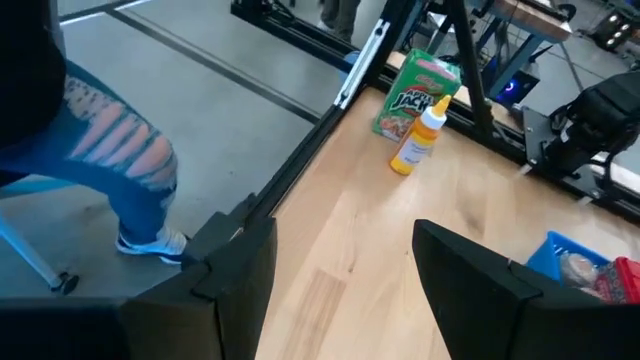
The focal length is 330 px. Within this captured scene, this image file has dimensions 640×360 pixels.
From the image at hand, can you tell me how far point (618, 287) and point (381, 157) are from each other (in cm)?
28.5

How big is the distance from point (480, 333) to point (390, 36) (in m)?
0.521

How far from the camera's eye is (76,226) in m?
1.111

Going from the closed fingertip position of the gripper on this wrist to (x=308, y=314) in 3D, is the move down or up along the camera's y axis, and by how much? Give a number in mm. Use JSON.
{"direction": "down", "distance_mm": 101}

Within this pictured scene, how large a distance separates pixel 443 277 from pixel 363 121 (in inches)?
17.14

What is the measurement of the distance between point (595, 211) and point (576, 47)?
4.990 m

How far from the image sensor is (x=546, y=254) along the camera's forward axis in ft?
1.161

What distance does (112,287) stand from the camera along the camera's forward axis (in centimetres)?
102.3

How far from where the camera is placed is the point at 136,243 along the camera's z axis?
106.0cm

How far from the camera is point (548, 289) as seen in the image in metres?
0.062

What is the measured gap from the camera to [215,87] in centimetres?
179.2

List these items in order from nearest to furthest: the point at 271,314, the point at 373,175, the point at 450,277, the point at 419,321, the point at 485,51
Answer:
the point at 450,277
the point at 271,314
the point at 419,321
the point at 373,175
the point at 485,51

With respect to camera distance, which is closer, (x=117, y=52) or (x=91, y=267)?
(x=91, y=267)

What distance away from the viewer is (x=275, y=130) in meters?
1.702

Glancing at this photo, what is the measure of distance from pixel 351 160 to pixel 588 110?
368 millimetres

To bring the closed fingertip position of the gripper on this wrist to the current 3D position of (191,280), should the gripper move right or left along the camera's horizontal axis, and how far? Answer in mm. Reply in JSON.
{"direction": "left", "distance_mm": 36}

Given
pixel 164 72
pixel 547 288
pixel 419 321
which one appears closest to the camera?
pixel 547 288

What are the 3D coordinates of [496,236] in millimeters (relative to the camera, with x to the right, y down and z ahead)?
(232, 75, 421)

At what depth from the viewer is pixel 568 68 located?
351.5 cm

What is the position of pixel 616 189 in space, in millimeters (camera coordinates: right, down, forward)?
(514, 19, 556)

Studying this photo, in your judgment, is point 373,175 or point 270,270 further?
point 373,175

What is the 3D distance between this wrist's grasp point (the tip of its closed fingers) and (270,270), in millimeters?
30

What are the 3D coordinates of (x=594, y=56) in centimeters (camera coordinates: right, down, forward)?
(354.0, -156.5, 413.3)

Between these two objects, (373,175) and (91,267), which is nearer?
(373,175)

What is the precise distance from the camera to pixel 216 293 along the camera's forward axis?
6.0cm

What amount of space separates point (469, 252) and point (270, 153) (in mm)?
1534

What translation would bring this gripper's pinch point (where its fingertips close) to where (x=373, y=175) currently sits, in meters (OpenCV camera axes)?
(0.062, -0.023, 0.320)
